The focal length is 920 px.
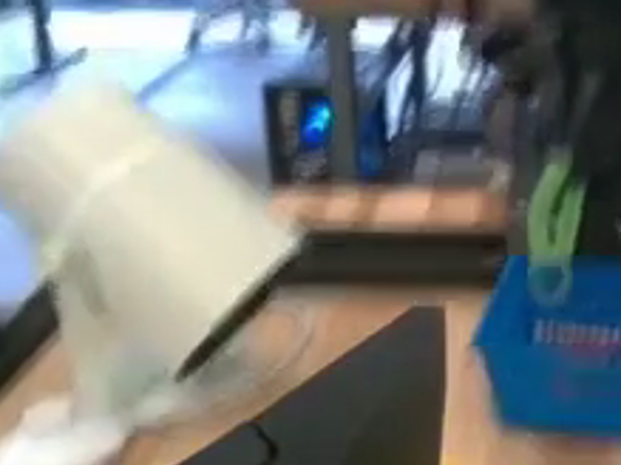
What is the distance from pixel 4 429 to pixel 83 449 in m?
0.071

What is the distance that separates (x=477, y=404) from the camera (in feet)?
1.738

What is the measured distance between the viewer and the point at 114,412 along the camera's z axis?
0.541 metres

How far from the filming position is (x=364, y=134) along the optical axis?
225.9 centimetres

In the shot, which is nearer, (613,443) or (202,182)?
(613,443)

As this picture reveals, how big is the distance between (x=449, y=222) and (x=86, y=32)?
375.9cm

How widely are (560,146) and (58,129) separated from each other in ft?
0.863

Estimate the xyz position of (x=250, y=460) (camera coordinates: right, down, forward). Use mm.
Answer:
(-4, 17, 71)

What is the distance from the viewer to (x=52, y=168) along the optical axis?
51.8 cm

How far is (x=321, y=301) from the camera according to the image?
2.175 ft

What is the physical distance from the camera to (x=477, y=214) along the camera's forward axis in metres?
0.756

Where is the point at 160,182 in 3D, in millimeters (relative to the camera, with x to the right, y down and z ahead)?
(-76, -27, 520)

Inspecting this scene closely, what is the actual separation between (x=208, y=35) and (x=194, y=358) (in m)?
3.735

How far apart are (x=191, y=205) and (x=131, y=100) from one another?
0.271ft

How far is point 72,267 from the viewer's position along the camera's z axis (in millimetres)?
511

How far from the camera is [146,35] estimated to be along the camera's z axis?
419.5cm

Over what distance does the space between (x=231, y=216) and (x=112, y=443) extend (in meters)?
0.131

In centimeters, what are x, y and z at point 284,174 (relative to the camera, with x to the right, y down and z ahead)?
(-6.0, -16.5, 266.2)

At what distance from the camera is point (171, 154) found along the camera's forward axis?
0.535 metres
